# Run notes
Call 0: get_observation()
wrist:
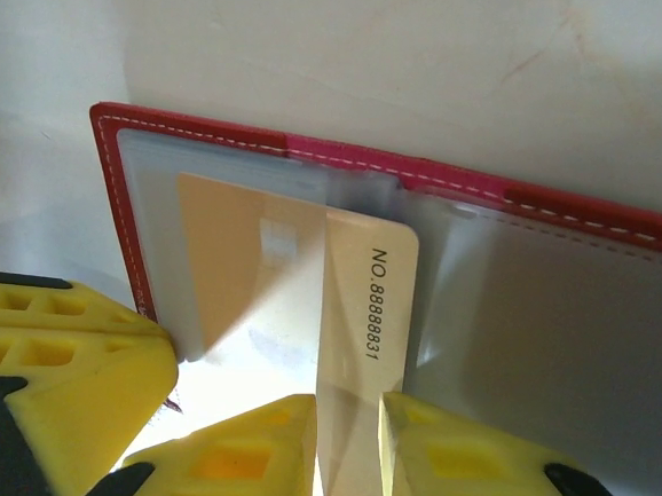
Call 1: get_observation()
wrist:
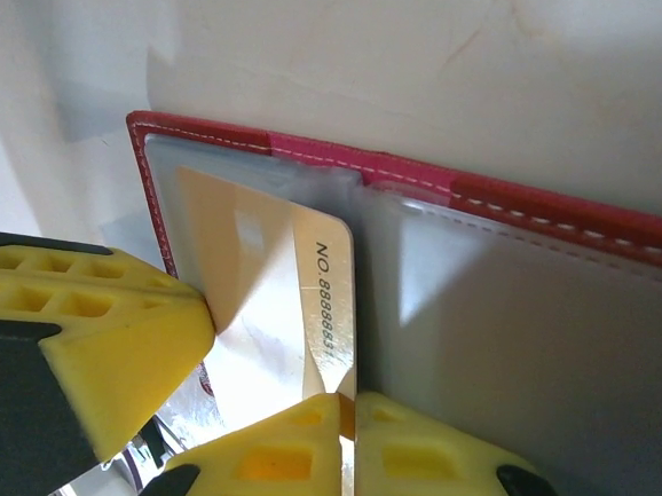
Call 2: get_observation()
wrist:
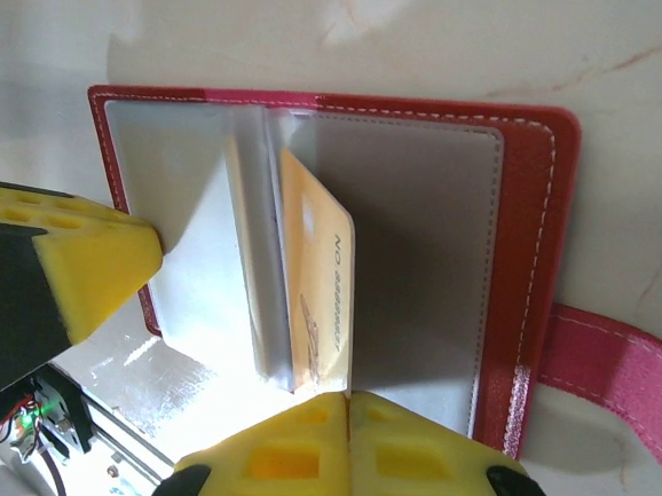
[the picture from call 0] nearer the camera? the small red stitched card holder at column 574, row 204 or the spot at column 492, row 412 the small red stitched card holder at column 574, row 204
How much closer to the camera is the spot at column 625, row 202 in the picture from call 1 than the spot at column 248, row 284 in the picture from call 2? 87 mm
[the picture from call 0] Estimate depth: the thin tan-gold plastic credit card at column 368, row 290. 82 mm
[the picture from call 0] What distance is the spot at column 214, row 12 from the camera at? 88 mm
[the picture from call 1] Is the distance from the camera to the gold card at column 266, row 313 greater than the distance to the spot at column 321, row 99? yep
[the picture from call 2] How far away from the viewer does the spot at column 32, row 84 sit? 193 mm
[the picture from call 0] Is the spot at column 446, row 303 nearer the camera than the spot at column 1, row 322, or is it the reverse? the spot at column 446, row 303
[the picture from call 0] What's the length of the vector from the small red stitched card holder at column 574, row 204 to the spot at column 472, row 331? 28 mm
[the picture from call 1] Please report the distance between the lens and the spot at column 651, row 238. 48 mm
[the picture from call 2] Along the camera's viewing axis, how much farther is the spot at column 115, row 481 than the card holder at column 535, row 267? 264 mm
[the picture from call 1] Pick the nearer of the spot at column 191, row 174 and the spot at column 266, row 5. the spot at column 266, row 5
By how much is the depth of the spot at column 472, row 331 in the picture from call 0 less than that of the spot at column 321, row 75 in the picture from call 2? 28 mm
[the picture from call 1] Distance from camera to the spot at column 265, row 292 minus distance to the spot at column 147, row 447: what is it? -228 mm
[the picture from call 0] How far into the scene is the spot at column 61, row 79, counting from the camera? 126 mm
